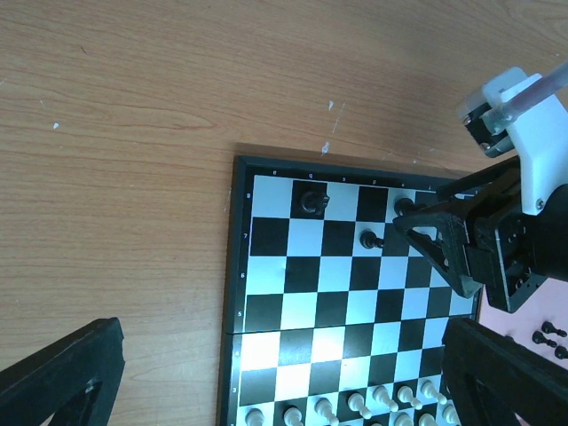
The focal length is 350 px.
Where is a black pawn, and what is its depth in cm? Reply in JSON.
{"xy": [369, 240], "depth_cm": 30.7}
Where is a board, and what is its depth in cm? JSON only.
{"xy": [330, 319], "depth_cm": 30.9}
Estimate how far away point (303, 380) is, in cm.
30.6
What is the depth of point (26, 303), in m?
0.24
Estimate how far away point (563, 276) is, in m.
0.19
